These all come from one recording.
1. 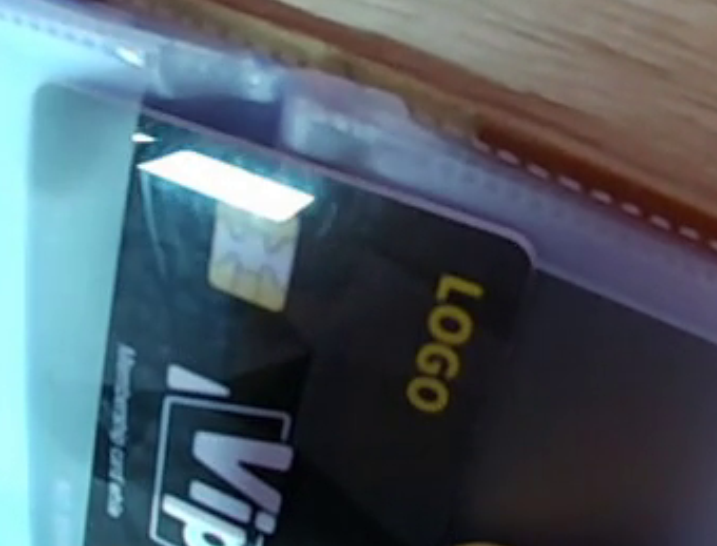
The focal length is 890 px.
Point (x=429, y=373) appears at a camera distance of 3.5 inches.
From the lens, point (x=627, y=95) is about 3.0 inches away.
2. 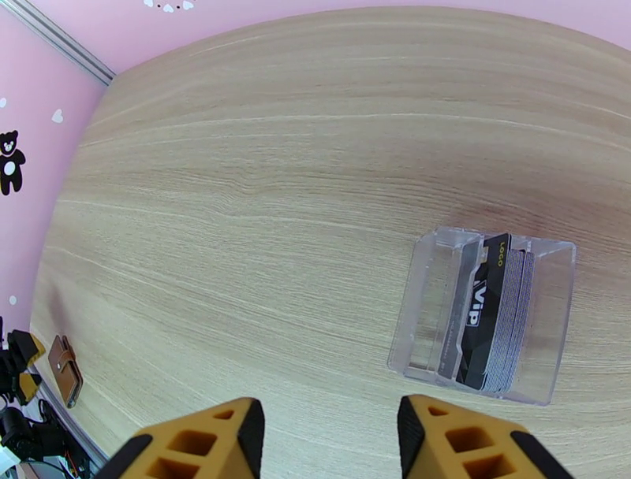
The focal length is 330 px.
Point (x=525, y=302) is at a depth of 6.6 inches.
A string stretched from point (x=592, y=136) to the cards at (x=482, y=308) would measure 8.8 inches.
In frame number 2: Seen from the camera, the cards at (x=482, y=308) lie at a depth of 7.4 inches.
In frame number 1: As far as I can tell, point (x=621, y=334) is 3.2 inches from the camera.
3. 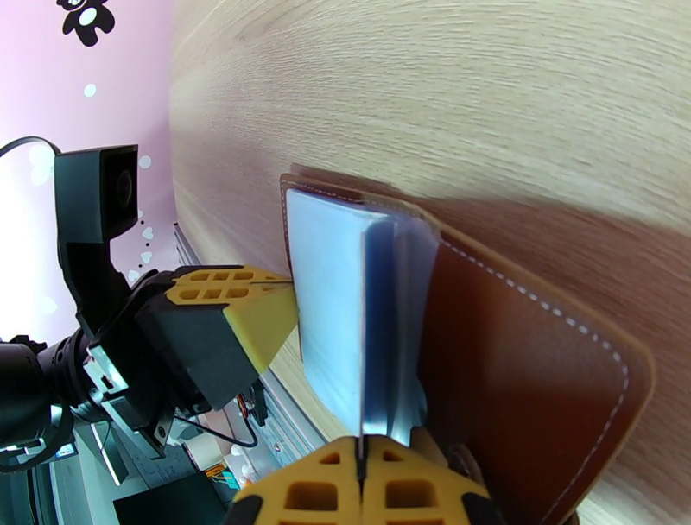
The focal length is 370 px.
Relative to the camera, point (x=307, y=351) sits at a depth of 6.6 inches.
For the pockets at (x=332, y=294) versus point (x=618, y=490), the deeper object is the pockets at (x=332, y=294).
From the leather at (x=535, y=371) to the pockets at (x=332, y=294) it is 3.1 inches.
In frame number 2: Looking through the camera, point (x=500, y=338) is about 6.6 inches away.
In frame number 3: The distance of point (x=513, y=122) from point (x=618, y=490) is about 3.8 inches.
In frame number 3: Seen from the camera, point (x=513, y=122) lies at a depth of 2.8 inches.
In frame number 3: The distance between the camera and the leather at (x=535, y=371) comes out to 3.0 inches.
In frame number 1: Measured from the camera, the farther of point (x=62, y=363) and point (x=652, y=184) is point (x=62, y=363).
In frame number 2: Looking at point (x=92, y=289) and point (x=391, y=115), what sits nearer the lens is point (x=391, y=115).
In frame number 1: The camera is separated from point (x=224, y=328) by 3.7 inches.
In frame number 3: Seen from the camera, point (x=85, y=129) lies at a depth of 16.5 inches.
